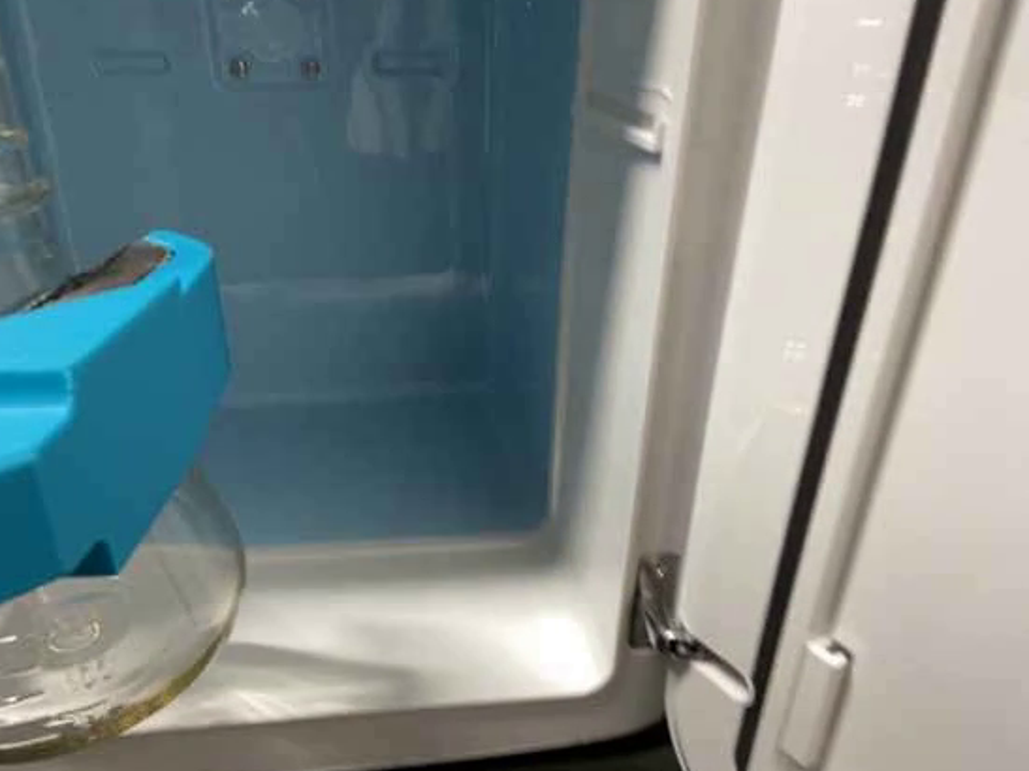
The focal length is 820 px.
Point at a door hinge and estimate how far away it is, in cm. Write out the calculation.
Pixel: (661, 630)
Opposite edges: (643, 559), (674, 656)
Span in pixels = √((674 − 643)² + (656 − 559)²) = 102 px
Real span ≈ 2.7 cm
Depth = focal length × real span / span in pixels = 820 × 2.7 / 102 = 21.7 cm
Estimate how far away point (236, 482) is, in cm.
35.0
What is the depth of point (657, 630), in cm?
22.9
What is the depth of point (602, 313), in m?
0.238
